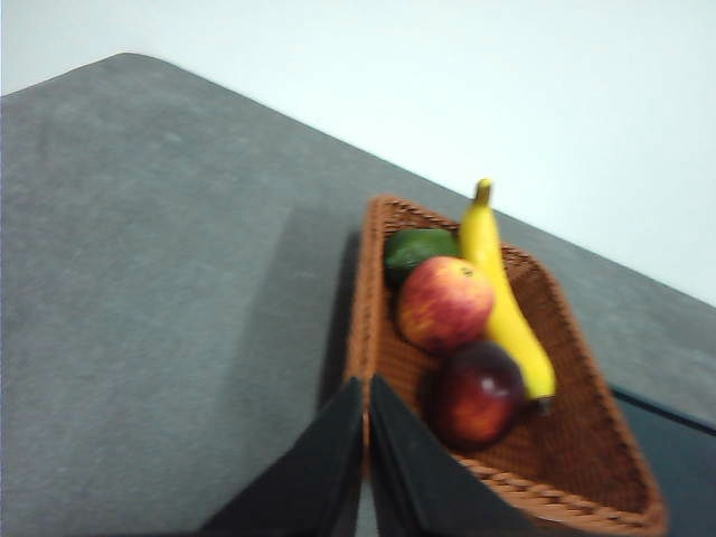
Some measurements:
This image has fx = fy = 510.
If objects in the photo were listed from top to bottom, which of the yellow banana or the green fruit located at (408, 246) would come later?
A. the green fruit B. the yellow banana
B
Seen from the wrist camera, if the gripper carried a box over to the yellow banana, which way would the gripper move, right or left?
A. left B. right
B
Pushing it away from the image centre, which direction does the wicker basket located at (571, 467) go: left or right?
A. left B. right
B
